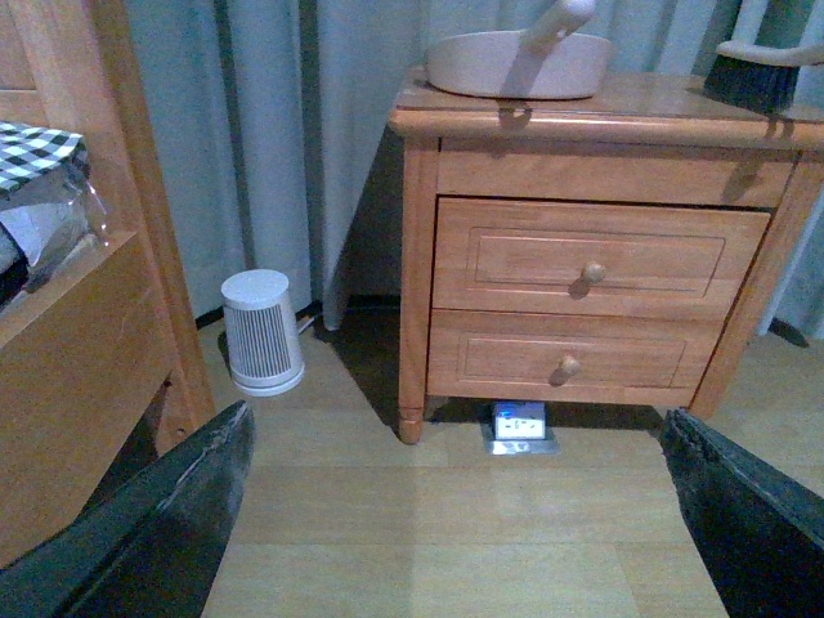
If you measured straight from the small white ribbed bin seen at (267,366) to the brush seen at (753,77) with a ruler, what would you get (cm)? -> About 78.8 cm, straight-line.
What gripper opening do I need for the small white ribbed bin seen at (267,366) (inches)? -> Close to 4.5 in.
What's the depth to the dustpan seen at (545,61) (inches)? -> It's roughly 21.2 in from the lens.
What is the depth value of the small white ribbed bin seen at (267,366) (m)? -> The camera is 0.871 m from the small white ribbed bin seen at (267,366).
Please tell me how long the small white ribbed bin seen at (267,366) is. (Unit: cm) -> Best guess, 21.7 cm.
